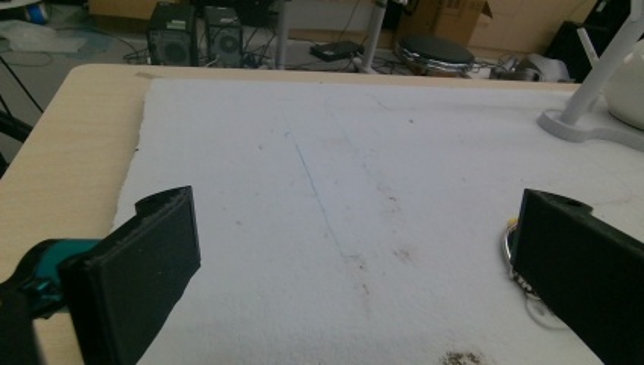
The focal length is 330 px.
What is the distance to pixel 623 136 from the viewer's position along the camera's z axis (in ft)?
1.375

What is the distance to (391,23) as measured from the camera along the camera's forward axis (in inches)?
100.44

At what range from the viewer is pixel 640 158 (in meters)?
0.400

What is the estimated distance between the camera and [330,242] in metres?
0.224

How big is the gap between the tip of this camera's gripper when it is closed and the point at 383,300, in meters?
0.108

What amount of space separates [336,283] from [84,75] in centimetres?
38.6

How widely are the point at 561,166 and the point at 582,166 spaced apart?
31 millimetres

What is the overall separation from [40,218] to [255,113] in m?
0.193

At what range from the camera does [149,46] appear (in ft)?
4.266

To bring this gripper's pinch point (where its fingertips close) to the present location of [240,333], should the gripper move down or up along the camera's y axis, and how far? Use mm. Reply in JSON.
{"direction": "down", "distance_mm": 70}

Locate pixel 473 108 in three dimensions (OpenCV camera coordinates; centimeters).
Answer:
(19.9, -9.7, 43.3)

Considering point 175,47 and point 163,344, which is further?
point 175,47

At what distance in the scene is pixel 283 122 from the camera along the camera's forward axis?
13.03 inches

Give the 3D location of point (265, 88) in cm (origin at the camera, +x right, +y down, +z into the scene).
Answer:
(-6.6, -10.8, 38.0)

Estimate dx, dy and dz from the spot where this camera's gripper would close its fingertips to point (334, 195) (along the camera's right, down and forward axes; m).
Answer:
(0.000, 0.003, 0.147)

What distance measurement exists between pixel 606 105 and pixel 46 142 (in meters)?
0.697

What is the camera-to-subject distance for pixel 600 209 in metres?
0.305

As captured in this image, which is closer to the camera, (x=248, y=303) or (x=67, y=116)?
(x=248, y=303)

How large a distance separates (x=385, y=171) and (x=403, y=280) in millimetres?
113

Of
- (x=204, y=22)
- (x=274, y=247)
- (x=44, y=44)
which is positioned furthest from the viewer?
(x=44, y=44)

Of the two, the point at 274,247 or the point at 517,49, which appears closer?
the point at 274,247

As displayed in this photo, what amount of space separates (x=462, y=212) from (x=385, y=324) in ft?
0.423

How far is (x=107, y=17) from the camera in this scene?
6.908 feet

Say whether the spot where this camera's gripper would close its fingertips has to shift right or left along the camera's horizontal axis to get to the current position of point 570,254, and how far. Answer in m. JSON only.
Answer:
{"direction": "right", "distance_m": 0.047}

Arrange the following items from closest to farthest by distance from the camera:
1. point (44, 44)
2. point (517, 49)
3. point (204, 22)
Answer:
point (204, 22) → point (44, 44) → point (517, 49)

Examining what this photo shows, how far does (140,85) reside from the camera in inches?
14.92

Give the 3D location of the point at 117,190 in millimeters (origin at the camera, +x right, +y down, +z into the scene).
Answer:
(-158, 7, 253)
